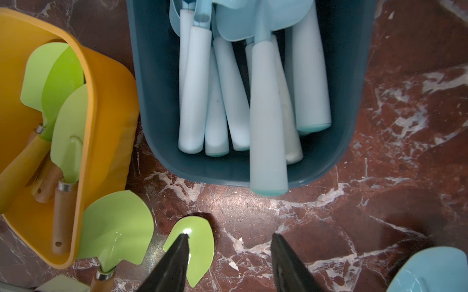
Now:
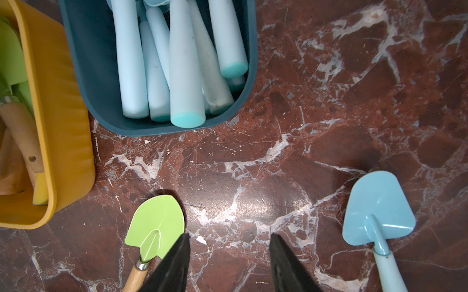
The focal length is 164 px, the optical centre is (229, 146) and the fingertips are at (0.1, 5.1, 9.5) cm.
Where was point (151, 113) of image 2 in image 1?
[206, 149]
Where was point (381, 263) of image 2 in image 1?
out of view
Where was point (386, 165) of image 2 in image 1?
[450, 234]
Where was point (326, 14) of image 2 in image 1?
[420, 64]
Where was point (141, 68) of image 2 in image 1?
[204, 104]
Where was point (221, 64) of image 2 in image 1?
[300, 119]
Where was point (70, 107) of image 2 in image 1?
[121, 127]
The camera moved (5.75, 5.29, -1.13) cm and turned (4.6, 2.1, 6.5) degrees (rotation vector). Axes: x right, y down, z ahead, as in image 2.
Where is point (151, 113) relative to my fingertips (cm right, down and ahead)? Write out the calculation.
Match in image 1: (206, 149)
Lens distortion: small
Without the rotation = (206, 149) rotated by (-4.6, -2.1, -6.5) degrees = (201, 165)
Disparity in y = 165 - 113 = 52 px
Pixels from centre = 165 - 146 = 19 px
Depth = (focal length * move down - pixels from centre * move ahead) / disparity = (164 * 5.29 - 19 * (-1.13)) / 52 = (867.56 - (-21.47)) / 52 = 889.03 / 52 = 17.1 cm
Right of the camera ≈ -8.1 cm
Down from the camera ≈ -3.2 cm
Offset = (right, down, depth) - fingertips = (-8.1, -3.2, 17.1) - (0.1, 5.1, 9.5) = (-8.2, -8.3, 7.6) cm
If I closed now, would that point be between the fingertips? no
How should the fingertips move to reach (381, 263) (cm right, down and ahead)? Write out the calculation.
Match in image 1: out of view, so can't triangulate
Depth ≈ 18.9 cm
Right of the camera ≈ 17.6 cm
Down from the camera ≈ 12.6 cm
Offset = (right, down, depth) - fingertips = (17.6, 12.6, 18.9) - (0.1, 5.1, 9.5) = (17.5, 7.5, 9.4) cm
If I closed now, would that point be between the fingertips? no
